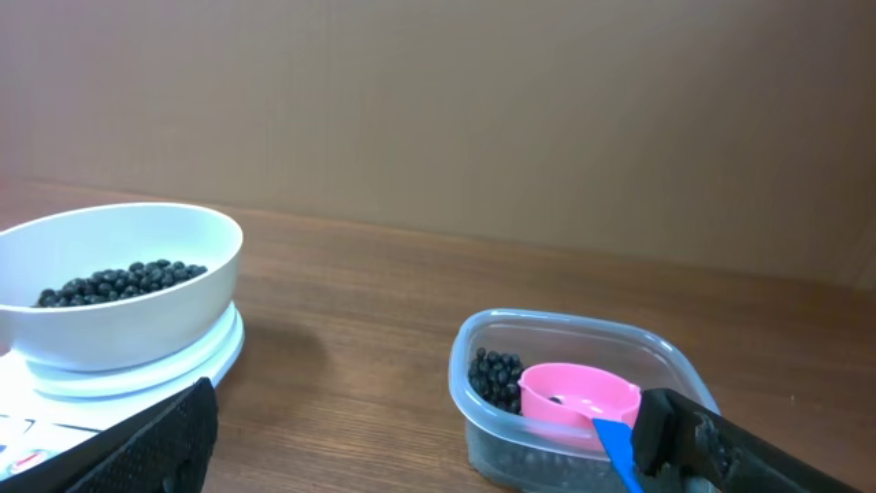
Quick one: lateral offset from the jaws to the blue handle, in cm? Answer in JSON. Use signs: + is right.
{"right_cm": 9.5}
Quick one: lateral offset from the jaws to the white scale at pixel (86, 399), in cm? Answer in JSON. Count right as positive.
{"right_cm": -22.6}
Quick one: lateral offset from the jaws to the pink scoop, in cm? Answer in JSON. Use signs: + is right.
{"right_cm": 11.3}
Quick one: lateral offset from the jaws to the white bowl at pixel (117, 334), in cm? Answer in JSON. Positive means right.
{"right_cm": -19.0}
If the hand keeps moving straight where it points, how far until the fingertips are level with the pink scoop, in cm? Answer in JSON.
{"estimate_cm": 16.4}
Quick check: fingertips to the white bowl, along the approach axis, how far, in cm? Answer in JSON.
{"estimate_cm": 14.4}
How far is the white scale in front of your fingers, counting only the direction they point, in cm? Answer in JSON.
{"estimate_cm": 14.4}
